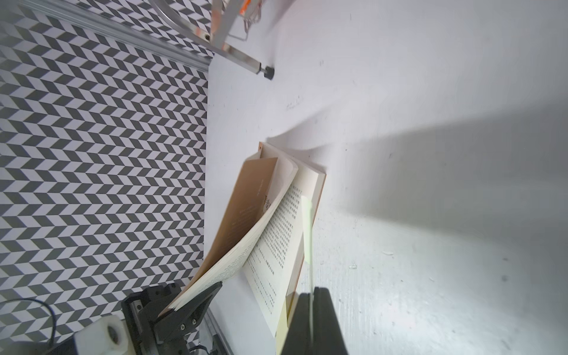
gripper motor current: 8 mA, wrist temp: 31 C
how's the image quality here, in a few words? Hazy and slightly soft, washed out
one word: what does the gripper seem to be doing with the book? Page-turning
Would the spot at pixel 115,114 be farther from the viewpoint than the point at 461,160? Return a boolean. true
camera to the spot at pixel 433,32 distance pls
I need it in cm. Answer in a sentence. Along the camera's viewing axis, the spot at pixel 433,32 is 12.5 centimetres out.
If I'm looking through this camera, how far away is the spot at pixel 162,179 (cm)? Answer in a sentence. The spot at pixel 162,179 sits 60.3 centimetres from the camera.
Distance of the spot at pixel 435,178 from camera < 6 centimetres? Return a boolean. false
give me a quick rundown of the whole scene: An open book with printed pages sits on a plain pale surface, with dark gripper parts reaching in from the bottom of the frame. A black, white and grey geometric pattern fills the left side. Part of a metal frame or stand with a dark foot shows at the top.
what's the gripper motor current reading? The gripper motor current is 8 mA.
